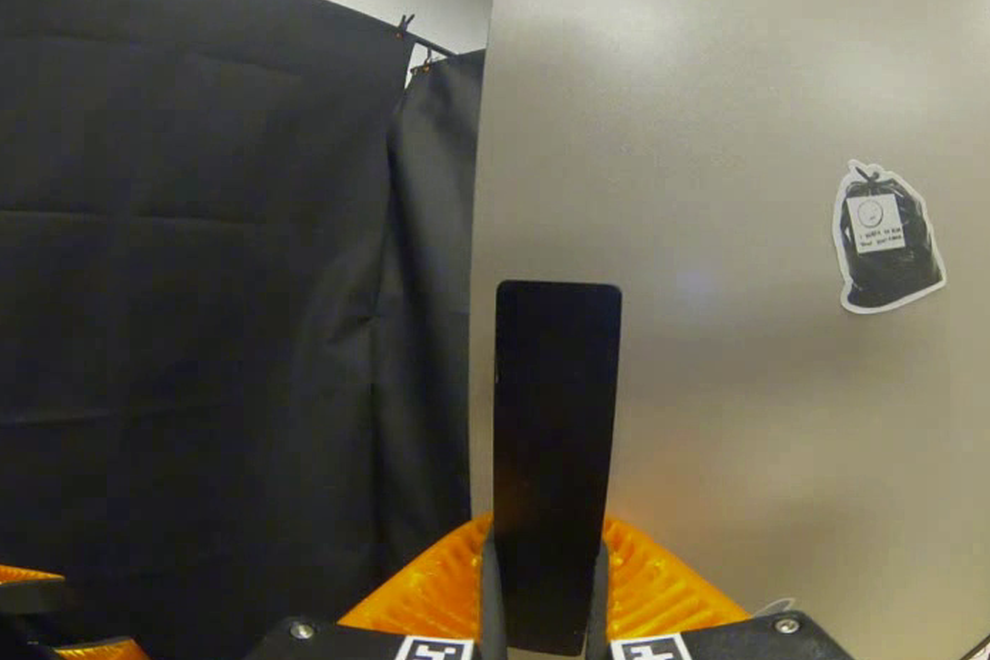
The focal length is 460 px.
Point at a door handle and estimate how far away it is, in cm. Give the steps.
Location: (556, 461)
Edge pixels: (493, 465), (610, 471)
Apparent size = sqrt((610 - 493)^2 + (471 - 465)^2) = 117 px
Real size: about 3.0 cm
Distance = focal length * real size / apparent size = 460 * 3.0 / 117 = 11.8 cm
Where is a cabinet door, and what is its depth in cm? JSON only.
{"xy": [768, 218], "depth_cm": 12.9}
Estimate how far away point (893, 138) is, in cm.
11.1
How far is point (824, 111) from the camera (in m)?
0.119
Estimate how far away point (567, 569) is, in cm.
11.2
